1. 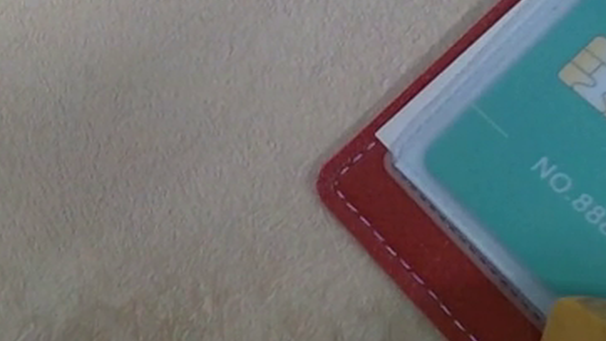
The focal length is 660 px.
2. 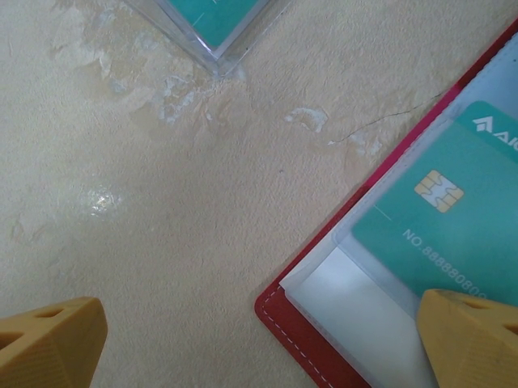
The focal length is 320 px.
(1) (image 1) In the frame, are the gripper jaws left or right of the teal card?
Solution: left
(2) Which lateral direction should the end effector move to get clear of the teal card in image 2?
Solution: left
